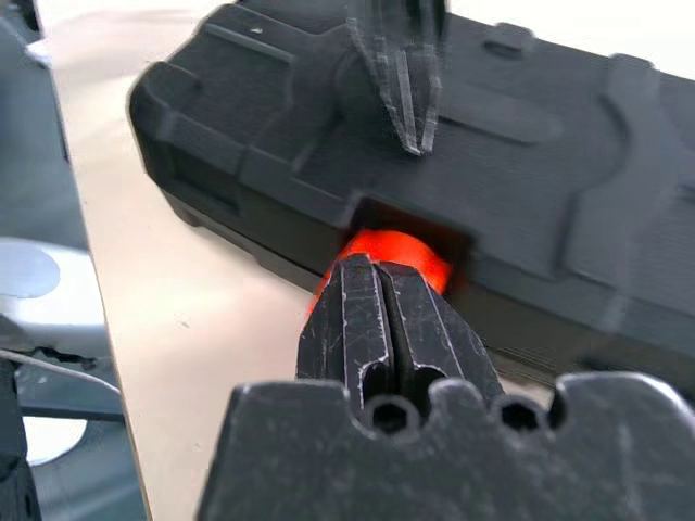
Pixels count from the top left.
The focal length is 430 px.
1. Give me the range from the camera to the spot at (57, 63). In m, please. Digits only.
0.262
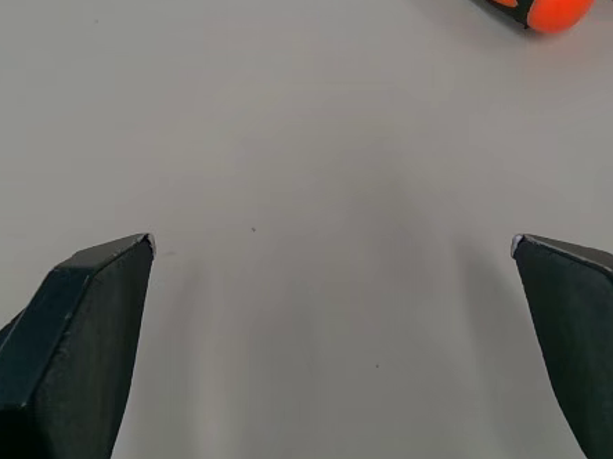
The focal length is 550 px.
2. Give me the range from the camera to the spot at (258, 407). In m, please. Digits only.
0.128
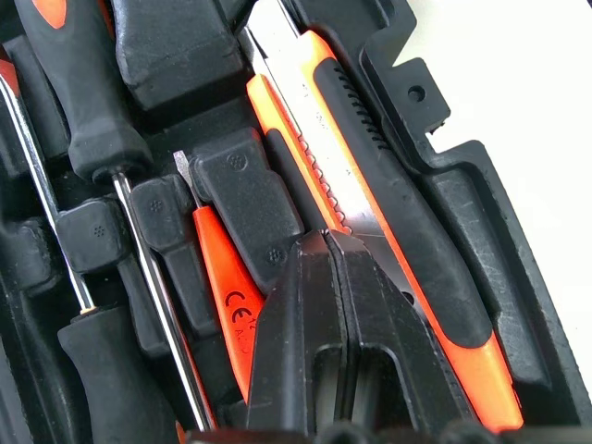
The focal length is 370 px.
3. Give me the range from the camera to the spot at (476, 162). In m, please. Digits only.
0.096
